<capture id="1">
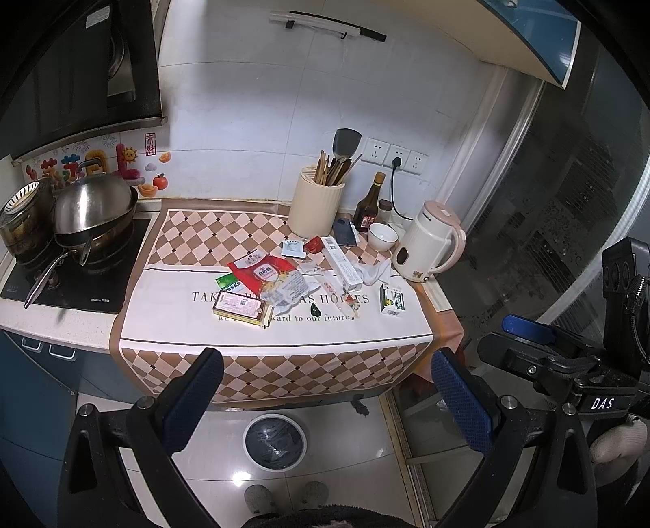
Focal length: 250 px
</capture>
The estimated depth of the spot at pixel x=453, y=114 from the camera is 70.9 cm.
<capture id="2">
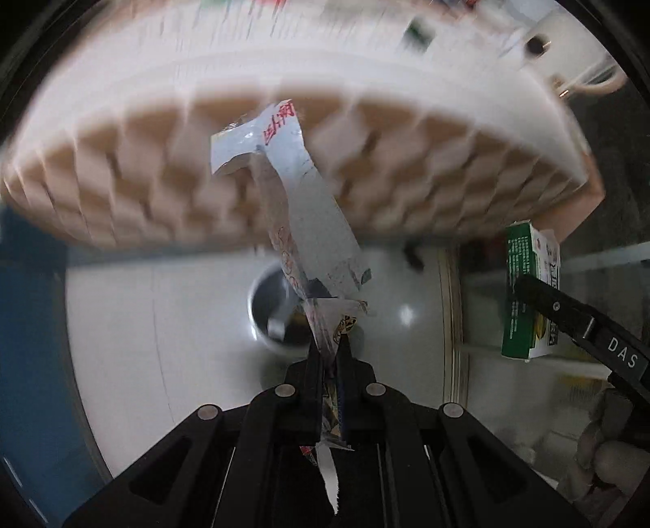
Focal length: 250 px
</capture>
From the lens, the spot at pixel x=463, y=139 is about 19.8 cm away.
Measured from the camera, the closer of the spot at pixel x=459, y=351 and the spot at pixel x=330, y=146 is the spot at pixel x=330, y=146.
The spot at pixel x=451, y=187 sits 29.3 cm from the camera.
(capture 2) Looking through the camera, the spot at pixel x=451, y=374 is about 91.5 cm away.
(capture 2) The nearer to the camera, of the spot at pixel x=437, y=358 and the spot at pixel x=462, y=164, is the spot at pixel x=462, y=164.
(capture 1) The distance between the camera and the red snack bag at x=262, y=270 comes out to 68.7 cm.
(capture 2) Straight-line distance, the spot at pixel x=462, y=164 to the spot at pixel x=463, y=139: 4.8 cm.
